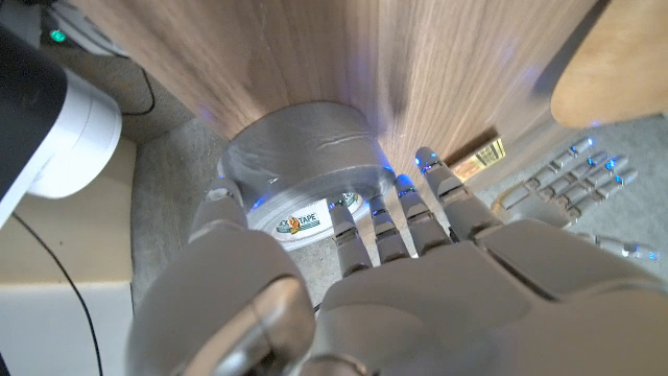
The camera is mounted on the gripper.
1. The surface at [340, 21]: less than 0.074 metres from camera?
no
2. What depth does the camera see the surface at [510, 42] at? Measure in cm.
Approximately 17.7 centimetres.
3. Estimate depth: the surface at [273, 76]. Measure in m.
Its depth is about 0.115 metres.
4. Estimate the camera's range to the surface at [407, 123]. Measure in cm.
Around 21.2 centimetres.
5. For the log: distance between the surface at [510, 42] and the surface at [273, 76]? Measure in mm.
Best guess: 185 millimetres.
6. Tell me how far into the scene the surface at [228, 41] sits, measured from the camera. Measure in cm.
It's roughly 9.3 centimetres from the lens.
